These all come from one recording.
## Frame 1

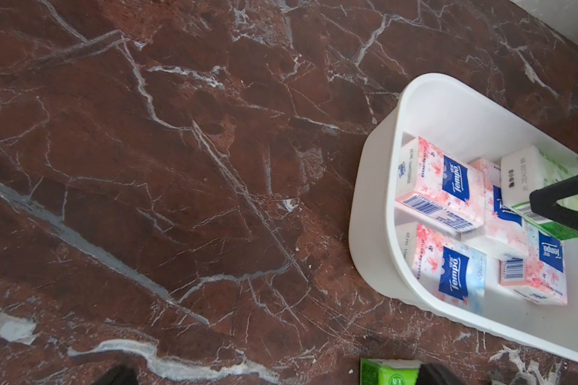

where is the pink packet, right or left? Right.
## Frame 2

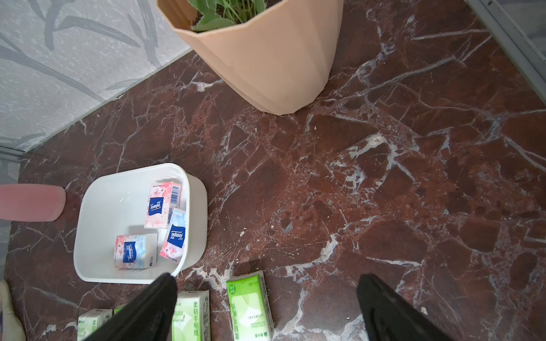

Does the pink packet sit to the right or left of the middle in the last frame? Left.
